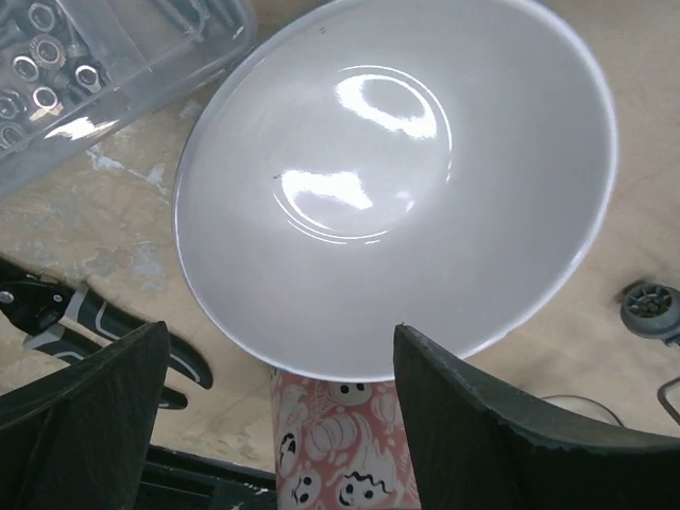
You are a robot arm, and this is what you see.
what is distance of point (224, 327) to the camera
17.4 centimeters.
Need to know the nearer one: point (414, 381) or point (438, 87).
Point (414, 381).
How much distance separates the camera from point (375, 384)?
24.1 centimeters.
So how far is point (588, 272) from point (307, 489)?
21.4 centimeters.
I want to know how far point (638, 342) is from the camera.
34.6 centimeters.
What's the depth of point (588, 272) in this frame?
29.7 centimeters.
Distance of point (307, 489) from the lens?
20.4 centimeters.
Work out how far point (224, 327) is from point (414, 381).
8.3 centimeters.
